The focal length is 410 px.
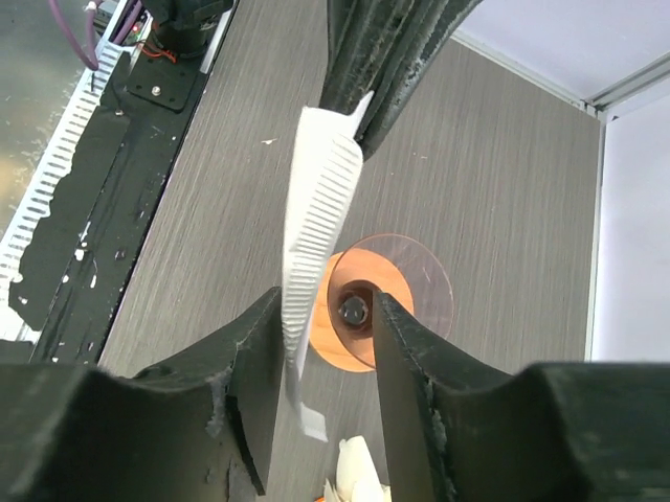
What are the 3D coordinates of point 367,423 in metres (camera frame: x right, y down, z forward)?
(0.041, 0.225, 0.533)

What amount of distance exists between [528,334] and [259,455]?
2.130ft

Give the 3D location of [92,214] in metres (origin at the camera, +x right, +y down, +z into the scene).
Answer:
(-0.278, -0.041, 0.464)

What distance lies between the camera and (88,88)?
0.487 m

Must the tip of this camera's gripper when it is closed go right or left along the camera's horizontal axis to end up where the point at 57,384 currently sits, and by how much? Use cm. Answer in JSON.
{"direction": "left", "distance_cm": 2.0}

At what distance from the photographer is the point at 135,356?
0.455 metres

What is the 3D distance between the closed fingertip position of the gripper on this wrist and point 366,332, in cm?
26.8

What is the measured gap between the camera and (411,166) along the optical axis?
63.1 cm

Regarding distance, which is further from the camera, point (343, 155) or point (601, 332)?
point (601, 332)

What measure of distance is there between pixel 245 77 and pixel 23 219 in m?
0.320

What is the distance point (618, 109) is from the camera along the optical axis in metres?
0.816

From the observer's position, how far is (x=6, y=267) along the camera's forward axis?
0.427 meters

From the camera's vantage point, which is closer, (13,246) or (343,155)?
(343,155)

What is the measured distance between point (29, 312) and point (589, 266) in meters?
0.834

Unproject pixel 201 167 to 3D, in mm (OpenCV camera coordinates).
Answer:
(-171, -105, 518)

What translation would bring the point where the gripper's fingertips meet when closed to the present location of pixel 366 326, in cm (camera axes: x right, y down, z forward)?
(3.3, 5.9, 26.4)

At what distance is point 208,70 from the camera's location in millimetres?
545

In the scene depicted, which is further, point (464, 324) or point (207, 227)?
point (464, 324)

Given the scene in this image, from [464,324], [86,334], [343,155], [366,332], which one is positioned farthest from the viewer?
[464,324]

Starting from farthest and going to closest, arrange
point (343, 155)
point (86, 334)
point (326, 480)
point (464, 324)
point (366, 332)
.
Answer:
point (464, 324), point (326, 480), point (86, 334), point (366, 332), point (343, 155)

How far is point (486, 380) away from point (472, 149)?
67.0cm

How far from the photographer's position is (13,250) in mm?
432

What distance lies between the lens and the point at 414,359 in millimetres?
85

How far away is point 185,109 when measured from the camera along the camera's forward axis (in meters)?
0.524

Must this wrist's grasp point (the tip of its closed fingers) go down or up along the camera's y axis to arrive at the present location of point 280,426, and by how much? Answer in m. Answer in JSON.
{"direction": "down", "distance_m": 0.195}

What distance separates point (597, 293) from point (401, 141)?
0.448 meters

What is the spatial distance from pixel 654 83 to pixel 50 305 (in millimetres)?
1025
